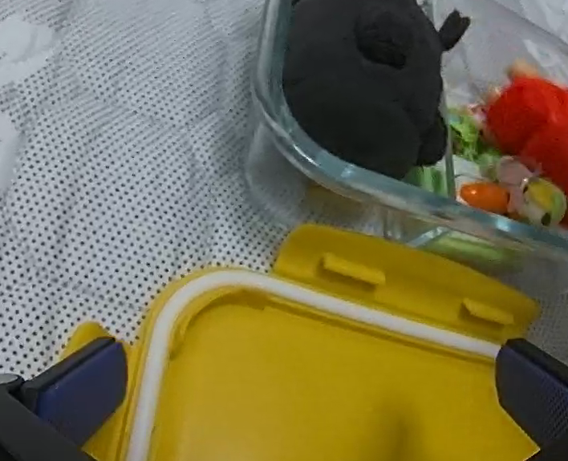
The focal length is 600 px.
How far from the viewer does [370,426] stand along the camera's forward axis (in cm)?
19.9

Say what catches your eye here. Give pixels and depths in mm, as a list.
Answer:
- black plush toy (373,78): 196 mm
- yellow lid (309,391): 196 mm
- red plush toy (557,135): 245 mm

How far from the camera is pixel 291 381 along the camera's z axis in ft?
0.642

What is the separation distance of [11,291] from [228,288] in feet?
0.233

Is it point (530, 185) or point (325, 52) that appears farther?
point (530, 185)

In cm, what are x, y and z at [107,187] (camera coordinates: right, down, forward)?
(-6.2, -1.5, 20.3)

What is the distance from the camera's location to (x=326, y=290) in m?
0.217

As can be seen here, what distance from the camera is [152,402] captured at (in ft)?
0.555

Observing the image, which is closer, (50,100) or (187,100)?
(50,100)

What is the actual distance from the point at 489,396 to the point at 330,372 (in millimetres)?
72

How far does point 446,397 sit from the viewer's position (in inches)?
8.54

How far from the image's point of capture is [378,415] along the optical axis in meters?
0.201

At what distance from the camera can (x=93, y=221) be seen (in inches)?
7.68

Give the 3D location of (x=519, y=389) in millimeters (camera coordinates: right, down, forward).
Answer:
(53, 37, 126)

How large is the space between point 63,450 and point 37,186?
134mm

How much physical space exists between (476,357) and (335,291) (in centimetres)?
6.6

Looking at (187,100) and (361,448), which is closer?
(361,448)

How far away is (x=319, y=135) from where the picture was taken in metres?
0.200
